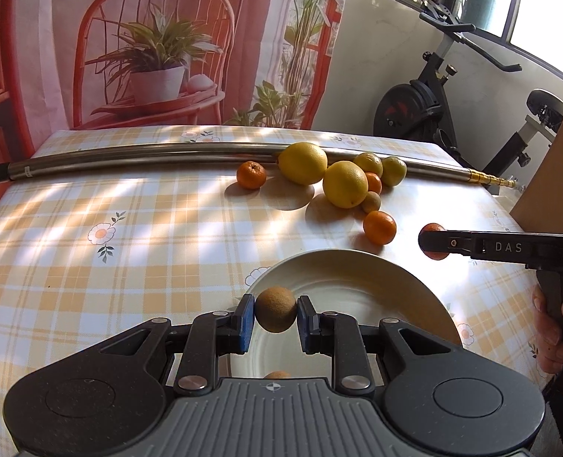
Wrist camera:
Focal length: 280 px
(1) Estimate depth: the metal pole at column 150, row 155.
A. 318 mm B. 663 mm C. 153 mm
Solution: A
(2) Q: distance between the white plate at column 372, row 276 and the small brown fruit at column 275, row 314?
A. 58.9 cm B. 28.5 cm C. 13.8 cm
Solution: C
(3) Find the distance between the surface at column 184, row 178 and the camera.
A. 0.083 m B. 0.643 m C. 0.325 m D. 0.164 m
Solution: C
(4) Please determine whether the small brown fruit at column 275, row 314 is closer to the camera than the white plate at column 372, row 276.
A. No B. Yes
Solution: B
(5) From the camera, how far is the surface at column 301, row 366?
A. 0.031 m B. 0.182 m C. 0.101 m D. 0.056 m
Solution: B
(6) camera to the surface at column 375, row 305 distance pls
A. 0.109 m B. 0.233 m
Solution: B
